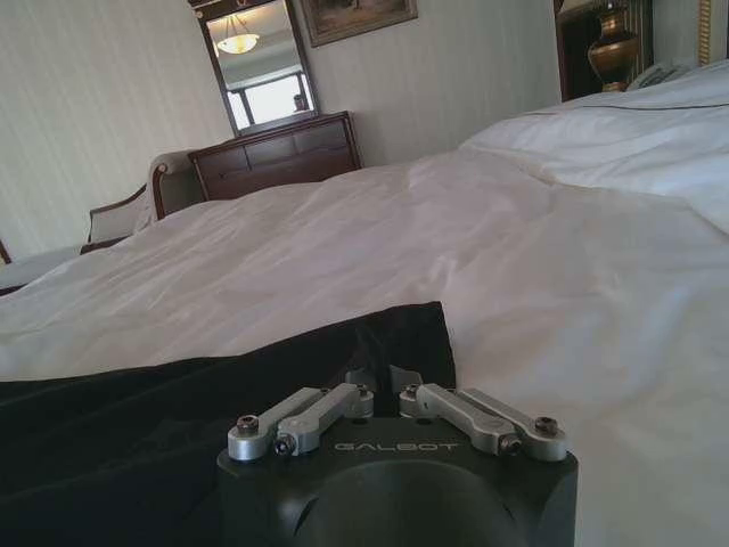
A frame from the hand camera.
- How much deeper does pixel <537, 97> sit in the image than pixel <138, 238>?
- Looks like 208 cm.
- How much deeper does pixel <435, 65> sit in the image than pixel <611, 144>?
- Looks like 260 cm.
- How much deeper does pixel <383, 144> sit in the image than pixel <317, 135>?
- Looks like 47 cm.
- distance pixel <257, 148> and pixel <537, 97>
- They're about 209 cm apart.
- How far is it from pixel <138, 238> over to pixel <383, 144>?
- Looks like 256 cm.
- what depth is pixel <257, 148> at
- Close to 307 cm.
